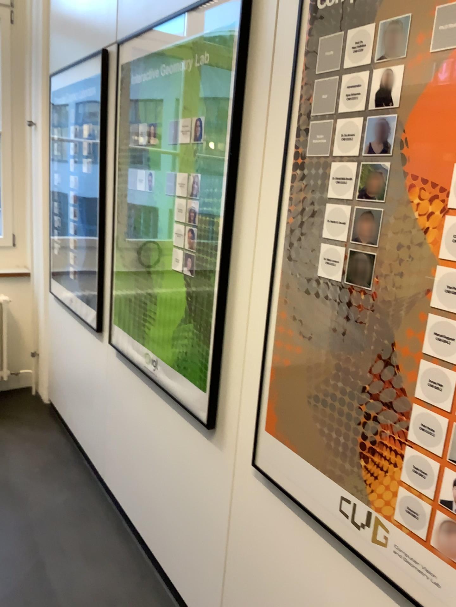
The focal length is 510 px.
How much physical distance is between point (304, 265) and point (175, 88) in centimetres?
89

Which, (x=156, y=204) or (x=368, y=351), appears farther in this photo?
(x=156, y=204)

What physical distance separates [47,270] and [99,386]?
1.15 meters

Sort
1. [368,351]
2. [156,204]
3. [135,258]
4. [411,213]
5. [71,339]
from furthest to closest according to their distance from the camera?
[71,339]
[135,258]
[156,204]
[368,351]
[411,213]

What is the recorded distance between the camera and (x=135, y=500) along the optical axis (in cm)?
229

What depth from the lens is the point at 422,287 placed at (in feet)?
3.06

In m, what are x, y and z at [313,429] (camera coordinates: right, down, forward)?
(0.21, 0.32, 1.21)

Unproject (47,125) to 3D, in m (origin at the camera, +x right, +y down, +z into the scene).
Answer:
(-1.12, -1.07, 3.19)

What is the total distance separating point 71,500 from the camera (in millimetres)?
2539

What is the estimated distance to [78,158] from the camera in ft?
8.75

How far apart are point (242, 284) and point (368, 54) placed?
2.22 feet

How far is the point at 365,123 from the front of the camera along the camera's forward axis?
1026 millimetres

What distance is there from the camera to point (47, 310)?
139 inches

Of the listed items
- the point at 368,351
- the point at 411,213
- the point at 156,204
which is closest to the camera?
the point at 411,213

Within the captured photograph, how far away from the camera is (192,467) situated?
1.81 metres

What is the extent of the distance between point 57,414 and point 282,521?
2450mm

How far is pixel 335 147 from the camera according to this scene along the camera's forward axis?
3.62ft

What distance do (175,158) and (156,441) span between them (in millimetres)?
1109

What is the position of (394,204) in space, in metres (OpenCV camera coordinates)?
(0.32, -0.18, 0.98)

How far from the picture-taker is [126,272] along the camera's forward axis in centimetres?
220

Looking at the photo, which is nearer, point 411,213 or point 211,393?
point 411,213

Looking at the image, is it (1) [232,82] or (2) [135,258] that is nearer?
(1) [232,82]

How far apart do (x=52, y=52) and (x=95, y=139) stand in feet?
3.30
